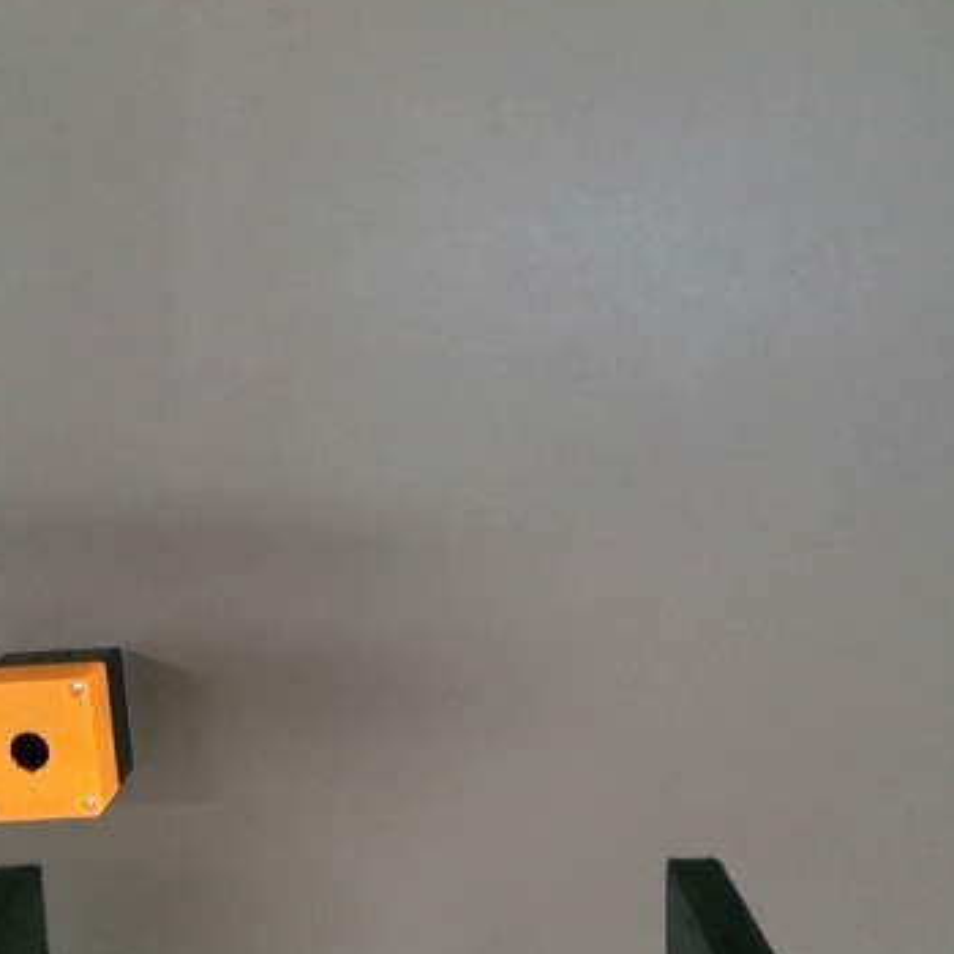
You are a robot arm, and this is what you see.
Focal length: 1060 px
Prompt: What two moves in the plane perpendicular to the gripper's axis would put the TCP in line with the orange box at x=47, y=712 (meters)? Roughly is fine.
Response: Left: 0.19 meters; down: 0.10 meters.

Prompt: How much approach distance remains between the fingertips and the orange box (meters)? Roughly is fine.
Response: 0.39 meters.

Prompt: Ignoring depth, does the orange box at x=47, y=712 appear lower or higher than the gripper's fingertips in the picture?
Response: Higher.

